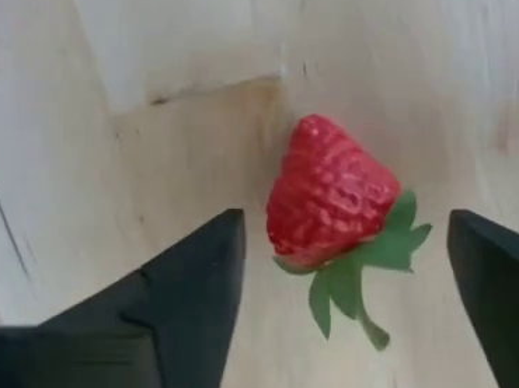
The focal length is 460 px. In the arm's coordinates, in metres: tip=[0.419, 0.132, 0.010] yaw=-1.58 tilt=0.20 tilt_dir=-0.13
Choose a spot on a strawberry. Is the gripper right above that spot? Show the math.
Strawberry: at (341, 208)
Where the gripper would land: (360, 229)
Offset right in the image ≈ -0.006 m
Offset up in the image ≈ 0.010 m
Image right, in the arm's axes = (cos(yaw), sin(yaw)) = (cos(-1.58), sin(-1.58)) = (-0.009, -1.000)
Image up, in the arm's axes = (-sin(yaw), cos(yaw)) = (1.000, -0.009)
Move = offset right · image right + offset up · image up = -0.006 · (-0.009, -1.000) + 0.010 · (1.000, -0.009) = (0.010, 0.006) m
Goal = tip + move = (0.419, 0.132) + (0.010, 0.006) = (0.429, 0.138) m
Distance to move = √(0.010² + 0.006²) = 0.012 m
Lined up (within 0.02 m)? 0.012 < 0.02, so yes
